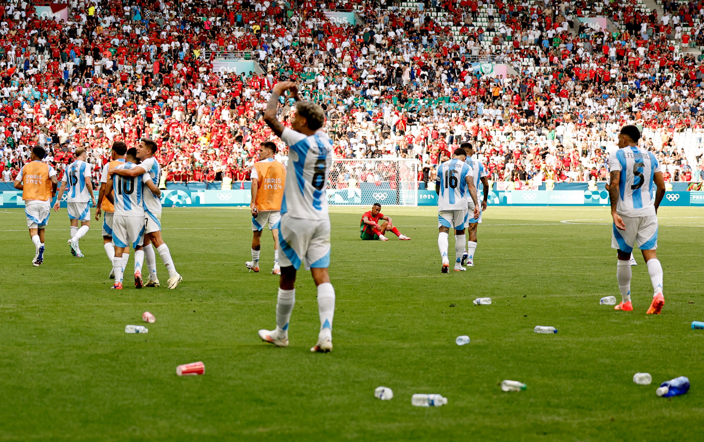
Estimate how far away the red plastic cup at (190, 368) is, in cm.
1030.5
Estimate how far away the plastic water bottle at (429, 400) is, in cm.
910.9
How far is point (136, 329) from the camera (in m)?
13.328
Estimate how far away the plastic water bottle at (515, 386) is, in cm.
978.1
